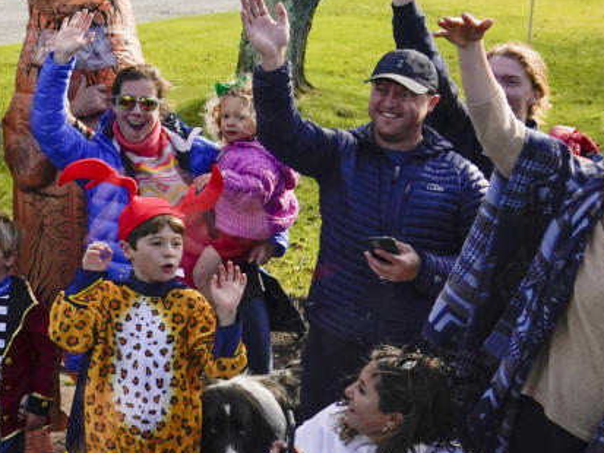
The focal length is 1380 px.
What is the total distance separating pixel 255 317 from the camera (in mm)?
5397

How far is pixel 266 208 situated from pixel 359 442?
134cm

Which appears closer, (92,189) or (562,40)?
(92,189)

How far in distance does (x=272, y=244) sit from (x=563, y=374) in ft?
5.51

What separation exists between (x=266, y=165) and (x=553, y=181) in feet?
4.87

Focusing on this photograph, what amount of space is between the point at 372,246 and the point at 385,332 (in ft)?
1.03

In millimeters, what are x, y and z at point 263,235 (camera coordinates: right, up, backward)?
(-143, -36, -5189)

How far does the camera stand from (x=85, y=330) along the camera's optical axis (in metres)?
4.32

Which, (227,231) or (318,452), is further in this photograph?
(227,231)

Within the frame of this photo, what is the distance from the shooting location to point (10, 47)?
1664 centimetres

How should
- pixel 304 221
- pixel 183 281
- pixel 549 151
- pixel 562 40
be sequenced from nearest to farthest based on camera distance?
pixel 549 151 → pixel 183 281 → pixel 304 221 → pixel 562 40

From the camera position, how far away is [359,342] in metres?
4.64

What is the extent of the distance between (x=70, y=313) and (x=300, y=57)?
850cm

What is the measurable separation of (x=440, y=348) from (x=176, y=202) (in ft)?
4.82

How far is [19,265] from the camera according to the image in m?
5.94

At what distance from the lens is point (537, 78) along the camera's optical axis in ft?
16.3

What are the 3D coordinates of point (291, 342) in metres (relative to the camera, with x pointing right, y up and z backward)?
(-0.06, -0.64, -7.62)

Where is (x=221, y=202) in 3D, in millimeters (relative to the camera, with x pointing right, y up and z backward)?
(-299, 90, -5137)

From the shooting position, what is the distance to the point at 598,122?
12.4 m

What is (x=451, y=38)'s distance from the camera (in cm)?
392

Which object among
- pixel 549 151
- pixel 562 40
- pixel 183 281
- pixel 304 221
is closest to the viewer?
pixel 549 151

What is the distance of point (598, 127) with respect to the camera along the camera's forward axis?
12173mm

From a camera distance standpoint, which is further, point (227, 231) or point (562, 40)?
point (562, 40)
